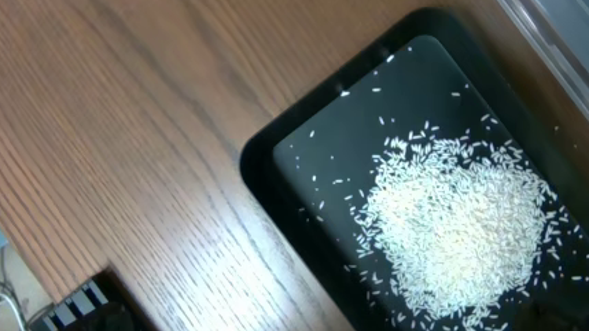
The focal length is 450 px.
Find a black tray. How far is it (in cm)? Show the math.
Pixel: (422, 77)
Edge pixels: (345, 313), (558, 153)
Span in the image = √((558 − 345)² + (313 − 153)²) = 266 px
Physical span ≈ 20.3 cm
Distance from the camera = focal length × physical span ÷ span in the image = 450 × 20.3 ÷ 266 = 34.3 cm
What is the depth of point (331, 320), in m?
0.36
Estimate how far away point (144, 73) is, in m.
0.37
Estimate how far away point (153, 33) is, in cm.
37.0
